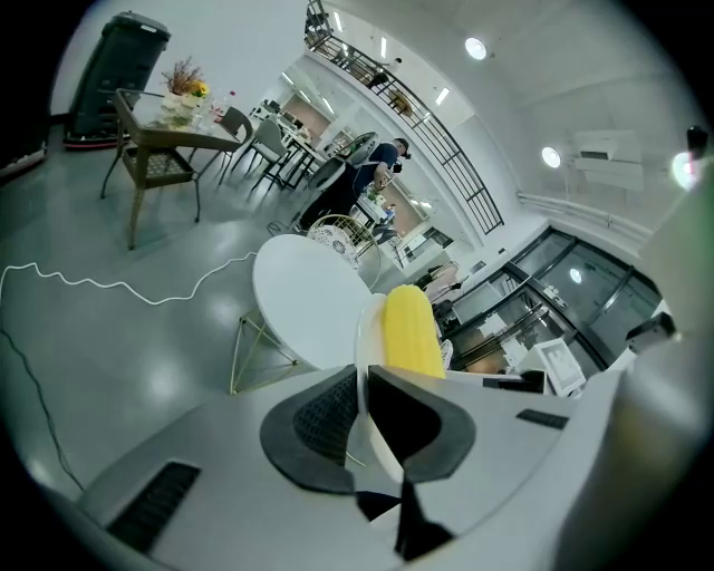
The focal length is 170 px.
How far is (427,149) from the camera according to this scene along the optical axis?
3.585 m

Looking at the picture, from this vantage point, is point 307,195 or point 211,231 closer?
point 211,231

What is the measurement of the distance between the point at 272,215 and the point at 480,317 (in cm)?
462.4

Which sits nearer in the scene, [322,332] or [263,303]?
[263,303]

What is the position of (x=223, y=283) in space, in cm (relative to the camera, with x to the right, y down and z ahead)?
(-81.9, -0.6, 86.1)

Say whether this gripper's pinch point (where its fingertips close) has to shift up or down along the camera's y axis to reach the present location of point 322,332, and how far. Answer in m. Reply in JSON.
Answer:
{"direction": "down", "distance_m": 0.062}

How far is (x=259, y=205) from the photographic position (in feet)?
5.290

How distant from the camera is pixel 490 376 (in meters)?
0.129

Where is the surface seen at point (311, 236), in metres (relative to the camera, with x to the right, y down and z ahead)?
(-0.281, -0.284, 0.959)

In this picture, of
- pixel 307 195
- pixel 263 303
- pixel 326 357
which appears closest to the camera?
pixel 263 303

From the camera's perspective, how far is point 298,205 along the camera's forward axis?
7.831 ft

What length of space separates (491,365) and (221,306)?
4281 millimetres

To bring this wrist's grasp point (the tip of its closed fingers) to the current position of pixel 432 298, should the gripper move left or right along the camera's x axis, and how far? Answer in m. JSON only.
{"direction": "right", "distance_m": 1.997}

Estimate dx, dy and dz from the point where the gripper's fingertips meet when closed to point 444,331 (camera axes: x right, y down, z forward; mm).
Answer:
(2282, 1214, 4059)

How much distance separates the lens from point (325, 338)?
0.384 m

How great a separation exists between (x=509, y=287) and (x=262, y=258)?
17.044 ft

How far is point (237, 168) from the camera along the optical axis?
1.647 metres

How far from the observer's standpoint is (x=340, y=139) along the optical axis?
3.771 metres

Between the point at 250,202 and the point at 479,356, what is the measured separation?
4756mm

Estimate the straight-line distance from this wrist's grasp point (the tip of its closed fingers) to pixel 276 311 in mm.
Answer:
275

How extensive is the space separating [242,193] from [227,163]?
65.5 cm

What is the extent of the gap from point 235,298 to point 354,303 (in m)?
0.777

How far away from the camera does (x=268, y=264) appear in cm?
37.8

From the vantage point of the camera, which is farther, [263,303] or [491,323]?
[491,323]

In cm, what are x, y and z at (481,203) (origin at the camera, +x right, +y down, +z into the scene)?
(371.9, -248.2, 419.7)

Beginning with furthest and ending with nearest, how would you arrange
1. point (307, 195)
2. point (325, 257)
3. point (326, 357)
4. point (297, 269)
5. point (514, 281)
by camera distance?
1. point (514, 281)
2. point (307, 195)
3. point (325, 257)
4. point (297, 269)
5. point (326, 357)

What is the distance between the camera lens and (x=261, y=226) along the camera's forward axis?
1.455 meters
